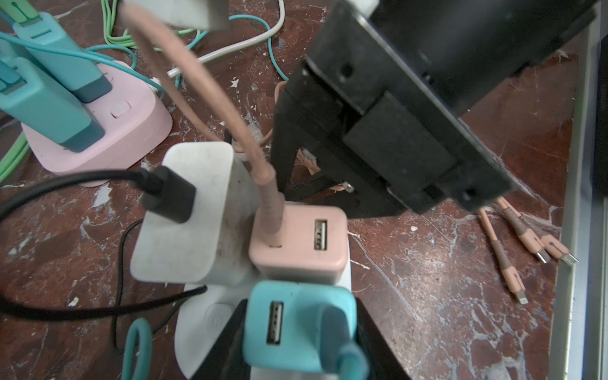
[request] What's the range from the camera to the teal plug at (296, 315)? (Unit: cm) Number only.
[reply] 7.4
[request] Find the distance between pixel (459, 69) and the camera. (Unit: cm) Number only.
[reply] 6.4
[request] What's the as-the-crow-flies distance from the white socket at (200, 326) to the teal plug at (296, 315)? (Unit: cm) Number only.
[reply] 8.1
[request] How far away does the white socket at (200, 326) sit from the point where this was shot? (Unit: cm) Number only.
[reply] 12.2
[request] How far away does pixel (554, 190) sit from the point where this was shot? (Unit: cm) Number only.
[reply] 17.2
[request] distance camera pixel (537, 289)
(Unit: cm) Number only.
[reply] 14.5
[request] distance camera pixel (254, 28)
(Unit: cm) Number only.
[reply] 26.6
